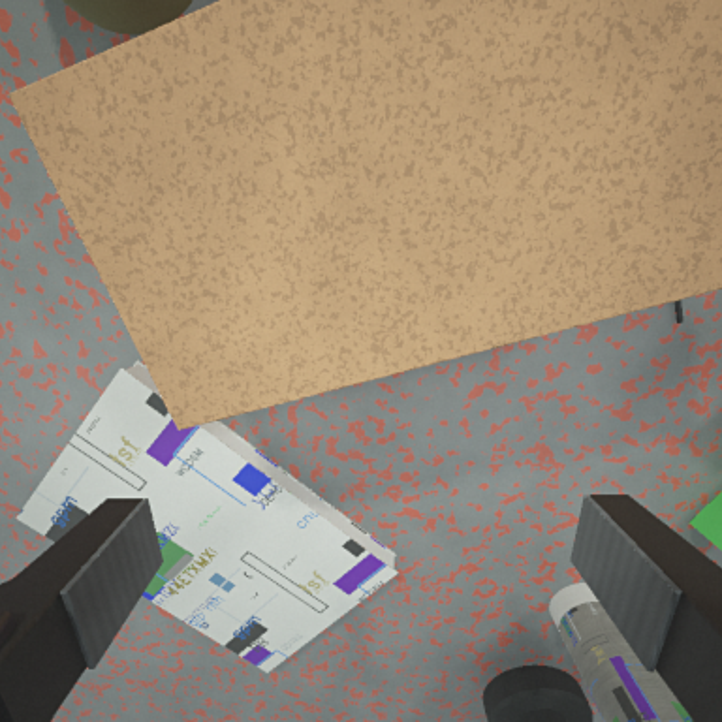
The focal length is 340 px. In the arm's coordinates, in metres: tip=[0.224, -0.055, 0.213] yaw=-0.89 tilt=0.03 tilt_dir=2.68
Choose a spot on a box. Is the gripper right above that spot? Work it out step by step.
Box: at (431, 177)
Going straight down, the gripper lands at: (367, 352)
Gap right in the picture ≈ 0.022 m
Gap up in the picture ≈ 0.085 m
Picture right, in the arm's axes = (cos(yaw), sin(yaw)) = (cos(-0.89), sin(-0.89)) = (0.629, -0.777)
Picture up, in the arm's axes = (-sin(yaw), cos(yaw)) = (0.777, 0.629)
Move = gap right · picture right + gap up · picture up = 0.022 · (0.629, -0.777) + 0.085 · (0.777, 0.629) = (0.080, 0.036) m
Target = tip + move = (0.224, -0.055) + (0.080, 0.036) = (0.304, -0.019) m
Length of the move = √(0.080² + 0.036²) = 0.088 m
Lined up (within 0.02 m)? 0.088 ≥ 0.02, so no
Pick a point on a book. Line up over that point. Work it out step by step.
Book: at (215, 523)
Going straight down, the gripper lands at: (367, 352)
Gap right in the picture ≈ -0.113 m
Gap up in the picture ≈ -0.125 m
Picture right, in the arm's axes = (cos(yaw), sin(yaw)) = (cos(-0.89), sin(-0.89)) = (0.629, -0.777)
Picture up, in the arm's axes = (-sin(yaw), cos(yaw)) = (0.777, 0.629)
Move = gap right · picture right + gap up · picture up = -0.113 · (0.629, -0.777) + (-0.125) · (0.777, 0.629) = (-0.168, 0.009) m
Target = tip + move = (0.224, -0.055) + (-0.168, 0.009) = (0.056, -0.046) m
Length of the move = √((-0.168)² + 0.009²) = 0.168 m
Lined up already (within 0.02 m)? 0.168 ≥ 0.02, so no
